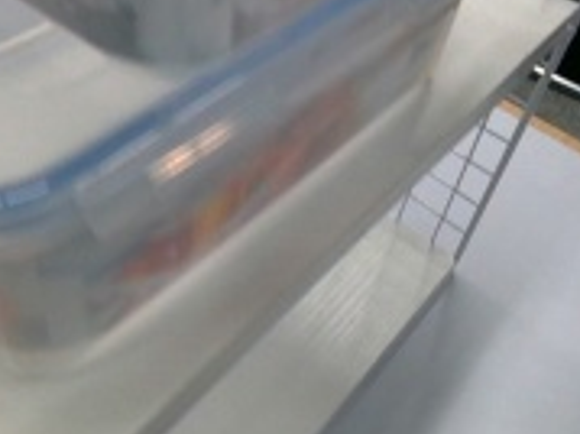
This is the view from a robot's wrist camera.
Locate a white shelf board with one point.

(40, 432)

Is the blue-rimmed lid at (89, 140) further back in the scene than pixel (481, 403)? (Y/N)

N

